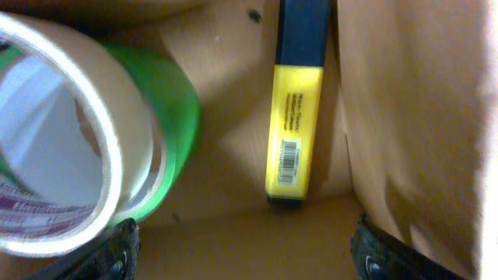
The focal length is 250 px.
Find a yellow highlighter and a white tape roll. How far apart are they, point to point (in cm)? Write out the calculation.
Yellow highlighter: pixel (303, 20), depth ≈ 12.3 cm
White tape roll: pixel (106, 90), depth ≈ 8.3 cm
Difference across the image ≈ 8.5 cm
Depth difference = 12.3 − 8.3 = 4.0 cm
Straight-line distance = √(difference across the image² + depth difference²) = √(8.5² + 4.0²) = 9.4 cm
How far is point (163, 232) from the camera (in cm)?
17.7
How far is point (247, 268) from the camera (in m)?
0.128
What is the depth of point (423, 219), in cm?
8.2
